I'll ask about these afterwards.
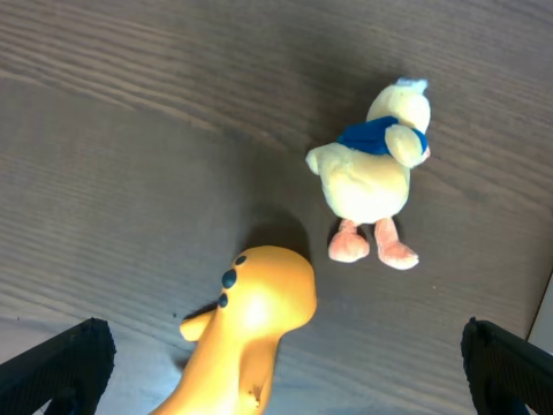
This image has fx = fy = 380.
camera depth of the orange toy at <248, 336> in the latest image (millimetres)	239
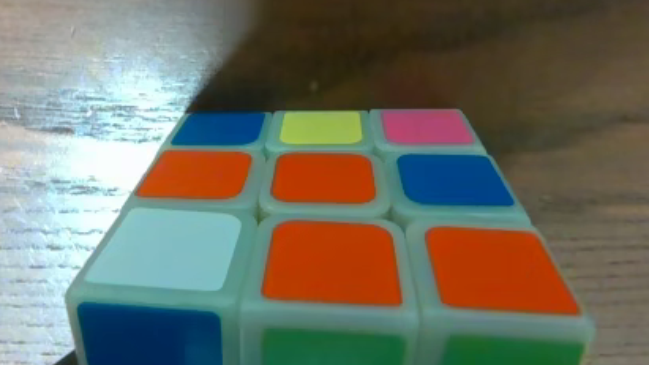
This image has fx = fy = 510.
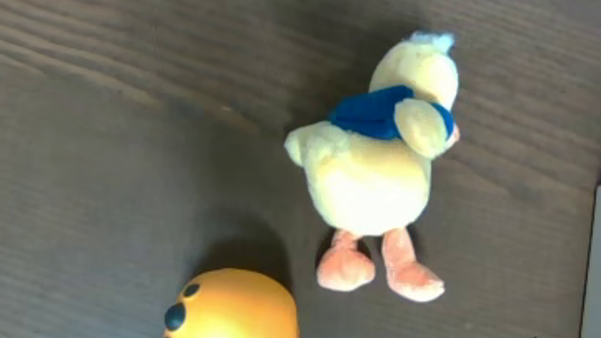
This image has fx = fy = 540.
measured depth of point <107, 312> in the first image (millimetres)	296
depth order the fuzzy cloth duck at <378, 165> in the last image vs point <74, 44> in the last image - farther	point <74, 44> in the last image
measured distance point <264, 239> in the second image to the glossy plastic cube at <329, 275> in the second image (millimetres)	10
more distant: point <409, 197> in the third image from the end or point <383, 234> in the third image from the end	point <409, 197> in the third image from the end
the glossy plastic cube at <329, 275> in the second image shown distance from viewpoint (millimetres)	57
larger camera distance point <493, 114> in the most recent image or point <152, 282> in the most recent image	point <493, 114> in the most recent image
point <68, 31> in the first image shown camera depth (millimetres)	332
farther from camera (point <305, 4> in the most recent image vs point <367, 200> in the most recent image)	point <305, 4> in the most recent image
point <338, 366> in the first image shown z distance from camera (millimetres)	299
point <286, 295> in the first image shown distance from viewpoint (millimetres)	247
